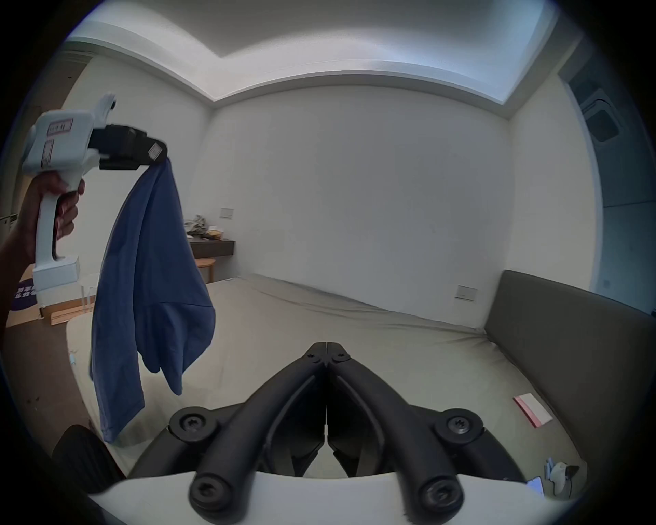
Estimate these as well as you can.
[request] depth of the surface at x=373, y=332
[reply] Roughly 98.9 cm from the viewpoint.
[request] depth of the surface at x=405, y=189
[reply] Roughly 126.2 cm from the viewpoint.
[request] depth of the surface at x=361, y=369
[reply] Roughly 8.0 cm from the viewpoint.
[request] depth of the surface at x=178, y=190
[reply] Roughly 170.5 cm from the viewpoint.
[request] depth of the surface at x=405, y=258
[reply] Roughly 130.9 cm from the viewpoint.
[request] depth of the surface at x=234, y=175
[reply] Roughly 164.8 cm from the viewpoint.
